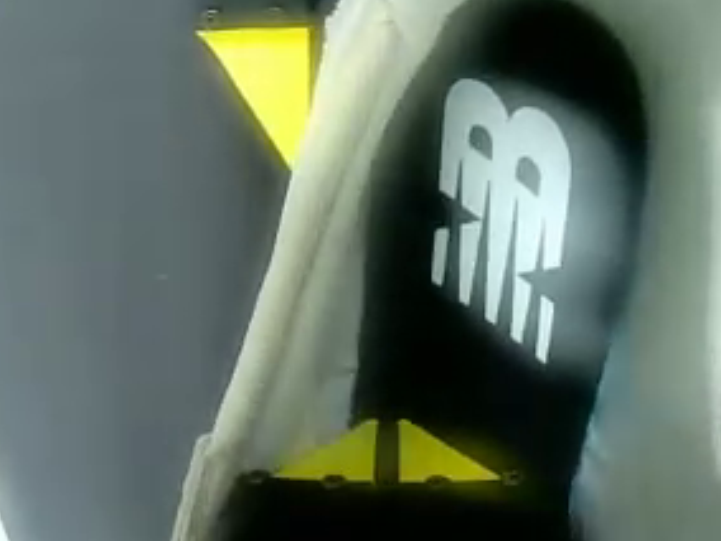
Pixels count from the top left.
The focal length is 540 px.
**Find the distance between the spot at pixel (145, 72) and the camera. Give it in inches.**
about 6 inches

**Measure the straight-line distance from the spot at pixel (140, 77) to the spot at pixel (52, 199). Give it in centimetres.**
about 5 centimetres

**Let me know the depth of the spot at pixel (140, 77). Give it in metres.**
about 0.15 metres

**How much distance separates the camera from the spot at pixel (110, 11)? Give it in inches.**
about 6 inches

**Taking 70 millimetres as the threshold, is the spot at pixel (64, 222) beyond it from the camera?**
yes

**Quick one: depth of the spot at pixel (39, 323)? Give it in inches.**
about 6 inches

